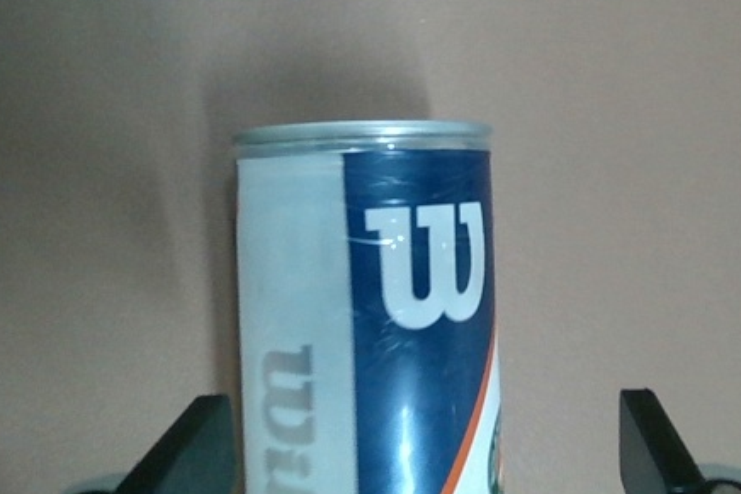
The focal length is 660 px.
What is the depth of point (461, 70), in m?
0.24
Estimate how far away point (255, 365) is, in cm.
16.1
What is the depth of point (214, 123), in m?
0.21
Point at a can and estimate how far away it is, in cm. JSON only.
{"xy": [371, 398], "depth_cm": 14.9}
